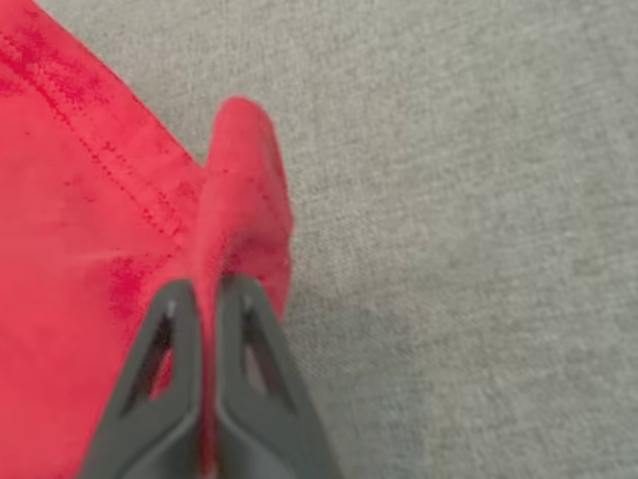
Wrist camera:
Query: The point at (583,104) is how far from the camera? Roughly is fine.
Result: In this image, the depth of the point at (583,104) is roughly 0.17 meters.
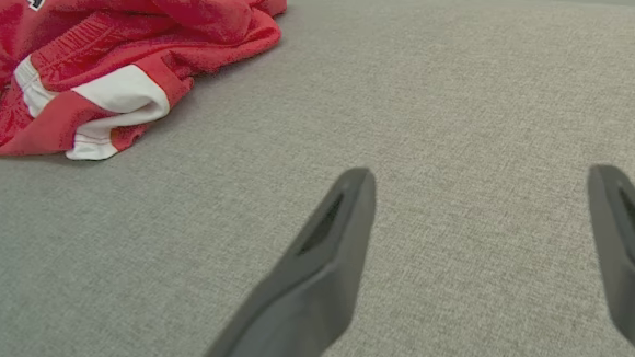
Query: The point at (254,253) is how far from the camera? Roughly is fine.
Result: In this image, the depth of the point at (254,253) is roughly 0.28 meters.
